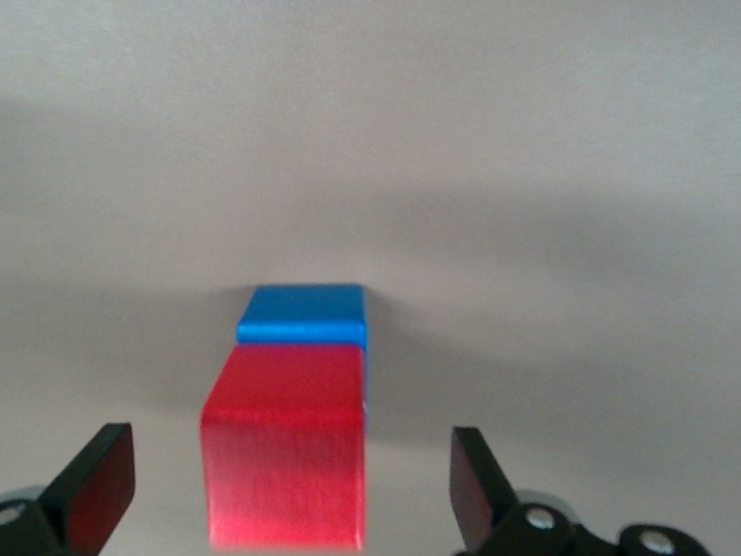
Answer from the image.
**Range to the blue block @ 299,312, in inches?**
8.6

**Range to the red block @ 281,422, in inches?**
6.0

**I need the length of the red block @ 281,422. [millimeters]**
66

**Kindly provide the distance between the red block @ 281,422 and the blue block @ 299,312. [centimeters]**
6.9

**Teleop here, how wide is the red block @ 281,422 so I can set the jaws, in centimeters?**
4.6

